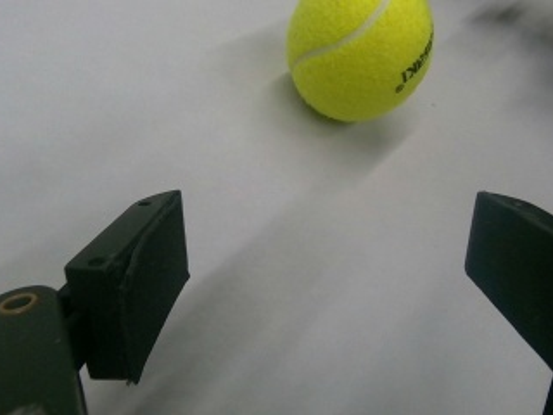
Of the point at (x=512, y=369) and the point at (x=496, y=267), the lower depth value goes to the point at (x=496, y=267).
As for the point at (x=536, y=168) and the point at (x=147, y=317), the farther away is the point at (x=536, y=168).
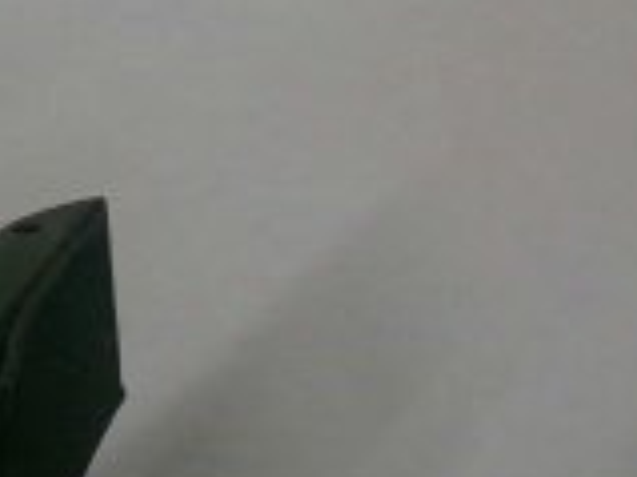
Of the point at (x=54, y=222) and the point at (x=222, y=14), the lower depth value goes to the point at (x=54, y=222).
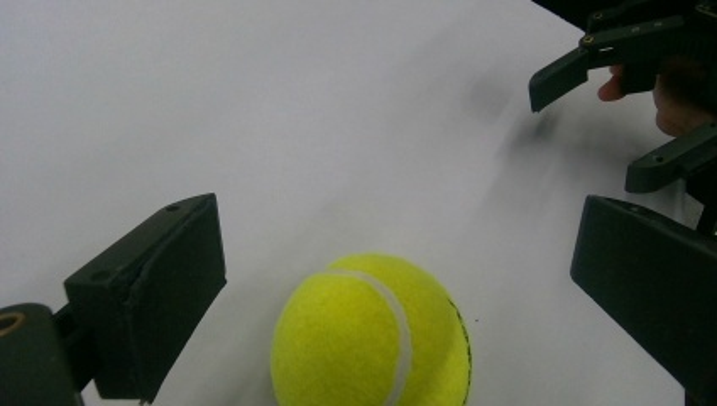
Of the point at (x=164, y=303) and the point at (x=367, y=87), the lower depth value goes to the point at (x=164, y=303).
